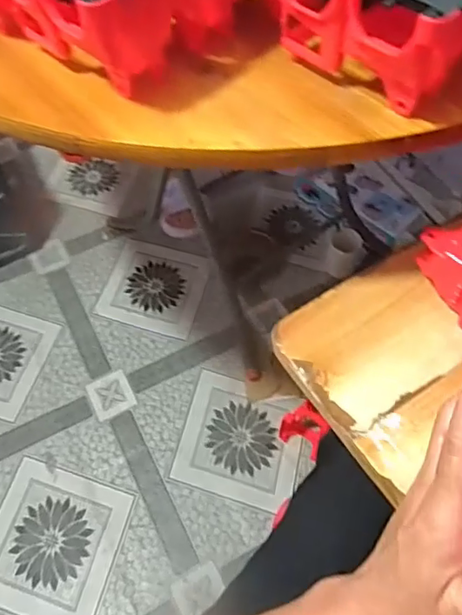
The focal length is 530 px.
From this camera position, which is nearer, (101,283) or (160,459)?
(160,459)

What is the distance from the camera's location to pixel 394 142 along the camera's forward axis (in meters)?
0.394

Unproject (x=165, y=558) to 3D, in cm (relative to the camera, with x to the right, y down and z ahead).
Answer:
(-10.7, 41.8, 91.4)

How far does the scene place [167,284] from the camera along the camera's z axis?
1.224 meters

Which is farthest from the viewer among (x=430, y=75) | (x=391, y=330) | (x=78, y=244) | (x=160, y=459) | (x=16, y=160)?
(x=16, y=160)

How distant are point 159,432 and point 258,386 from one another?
20.8cm

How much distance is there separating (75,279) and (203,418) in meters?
0.457

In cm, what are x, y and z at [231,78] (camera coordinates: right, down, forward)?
(0.1, -19.1, 44.0)

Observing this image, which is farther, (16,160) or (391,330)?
(16,160)

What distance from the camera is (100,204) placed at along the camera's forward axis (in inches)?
53.44

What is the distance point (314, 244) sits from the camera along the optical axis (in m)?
1.226

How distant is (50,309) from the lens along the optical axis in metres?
1.196

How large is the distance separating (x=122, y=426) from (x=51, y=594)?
0.287 metres

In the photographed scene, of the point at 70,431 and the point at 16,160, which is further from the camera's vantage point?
the point at 16,160

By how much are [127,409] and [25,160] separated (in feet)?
2.574

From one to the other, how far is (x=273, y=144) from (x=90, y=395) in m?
0.804

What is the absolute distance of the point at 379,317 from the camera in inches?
20.29

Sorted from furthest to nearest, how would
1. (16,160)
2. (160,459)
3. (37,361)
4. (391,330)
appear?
(16,160)
(37,361)
(160,459)
(391,330)

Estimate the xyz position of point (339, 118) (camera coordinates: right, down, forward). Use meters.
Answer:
(0.085, -0.147, 0.406)

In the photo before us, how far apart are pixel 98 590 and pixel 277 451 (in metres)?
0.368

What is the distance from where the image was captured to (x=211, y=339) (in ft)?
3.773

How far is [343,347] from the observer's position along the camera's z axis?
1.649ft

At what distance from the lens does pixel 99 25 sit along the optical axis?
359mm
